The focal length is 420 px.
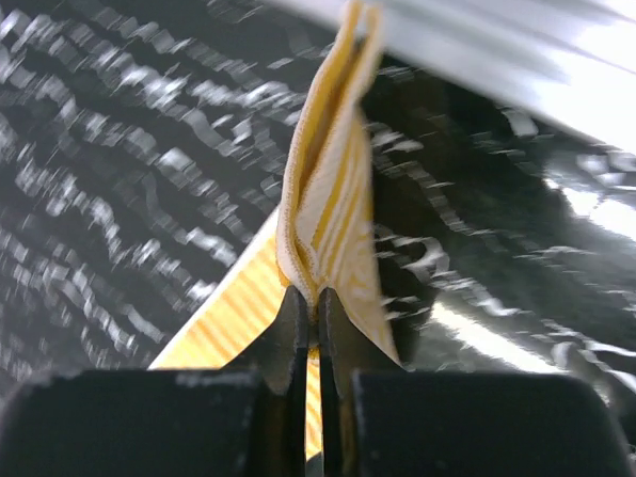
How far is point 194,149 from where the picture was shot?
35.9cm

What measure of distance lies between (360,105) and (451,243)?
11.4cm

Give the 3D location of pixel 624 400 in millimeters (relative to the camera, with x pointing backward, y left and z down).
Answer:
(-266, -199, 105)

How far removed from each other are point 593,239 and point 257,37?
0.26 m

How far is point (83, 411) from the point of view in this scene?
1.27 inches

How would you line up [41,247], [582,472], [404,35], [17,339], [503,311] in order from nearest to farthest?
[582,472]
[404,35]
[503,311]
[41,247]
[17,339]

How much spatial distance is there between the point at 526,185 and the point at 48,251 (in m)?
0.52

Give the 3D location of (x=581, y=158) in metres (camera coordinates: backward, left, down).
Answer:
(-0.239, -0.152, -0.046)

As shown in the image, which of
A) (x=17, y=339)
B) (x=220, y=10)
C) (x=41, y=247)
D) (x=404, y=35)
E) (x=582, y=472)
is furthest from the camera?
(x=17, y=339)

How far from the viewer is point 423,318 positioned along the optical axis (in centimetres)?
31.0

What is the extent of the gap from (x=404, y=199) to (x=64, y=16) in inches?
13.91

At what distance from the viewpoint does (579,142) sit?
0.24 metres

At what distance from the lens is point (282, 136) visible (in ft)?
1.05

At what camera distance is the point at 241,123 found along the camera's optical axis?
13.05 inches

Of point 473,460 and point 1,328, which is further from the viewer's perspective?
point 1,328

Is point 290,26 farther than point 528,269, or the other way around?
point 290,26

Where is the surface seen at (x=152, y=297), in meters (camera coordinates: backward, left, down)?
(-0.438, 0.175, 0.062)

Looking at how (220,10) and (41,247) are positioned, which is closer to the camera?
(220,10)

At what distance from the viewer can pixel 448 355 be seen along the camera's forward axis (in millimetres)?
310

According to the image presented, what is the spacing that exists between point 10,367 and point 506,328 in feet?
2.31

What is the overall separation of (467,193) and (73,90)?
0.38m

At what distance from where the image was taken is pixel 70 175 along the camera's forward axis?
44.0 centimetres

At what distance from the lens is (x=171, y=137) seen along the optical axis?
0.37 m
